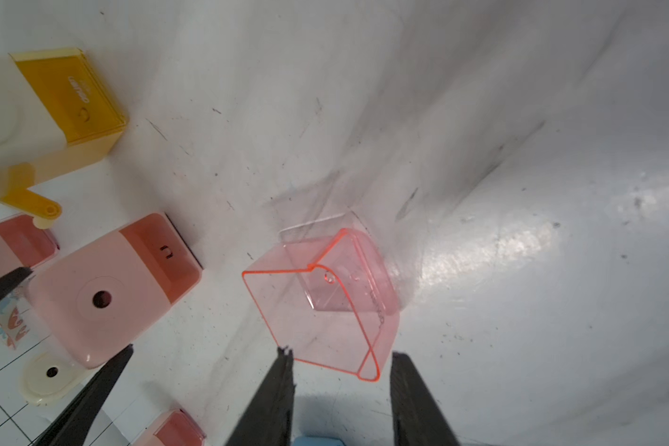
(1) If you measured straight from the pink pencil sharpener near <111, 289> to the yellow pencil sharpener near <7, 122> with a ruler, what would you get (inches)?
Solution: Going straight from the pink pencil sharpener near <111, 289> to the yellow pencil sharpener near <7, 122> covers 3.4 in.
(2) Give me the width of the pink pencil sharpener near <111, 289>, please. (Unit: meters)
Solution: The pink pencil sharpener near <111, 289> is roughly 0.053 m across.
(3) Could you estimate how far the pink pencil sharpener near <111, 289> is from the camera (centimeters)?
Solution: Looking through the camera, the pink pencil sharpener near <111, 289> is about 17.0 cm away.
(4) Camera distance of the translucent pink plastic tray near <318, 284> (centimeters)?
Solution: The distance from the camera to the translucent pink plastic tray near <318, 284> is 17.2 cm.
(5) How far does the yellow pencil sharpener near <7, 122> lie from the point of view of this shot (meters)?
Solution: The yellow pencil sharpener near <7, 122> appears at a camera distance of 0.144 m.
